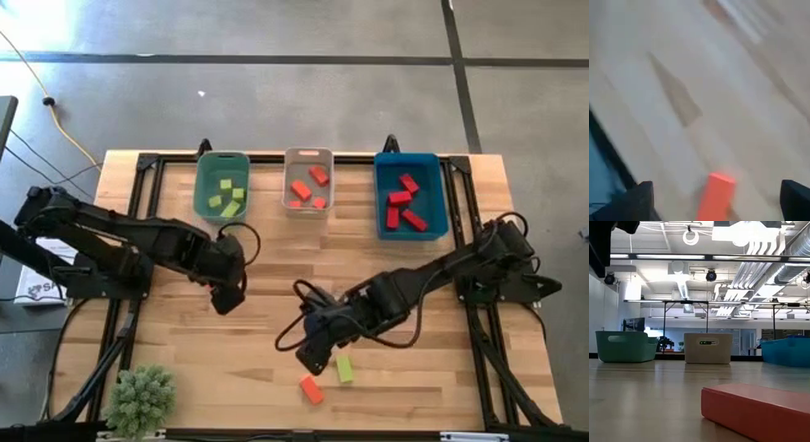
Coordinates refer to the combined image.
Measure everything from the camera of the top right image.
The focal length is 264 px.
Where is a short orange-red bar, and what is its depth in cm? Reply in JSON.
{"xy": [715, 199], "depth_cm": 30.9}
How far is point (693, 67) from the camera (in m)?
0.324
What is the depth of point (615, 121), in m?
0.378
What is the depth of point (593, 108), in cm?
39.5
